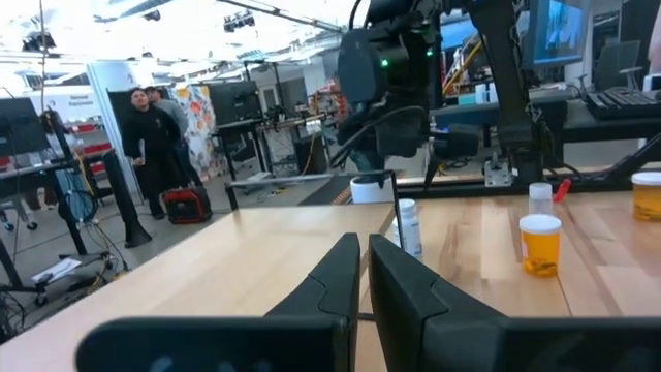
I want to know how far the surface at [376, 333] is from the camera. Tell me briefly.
Approximately 31.2 centimetres.
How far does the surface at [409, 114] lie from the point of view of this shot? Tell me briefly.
Around 37.7 centimetres.
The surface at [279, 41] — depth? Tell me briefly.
About 456.0 centimetres.
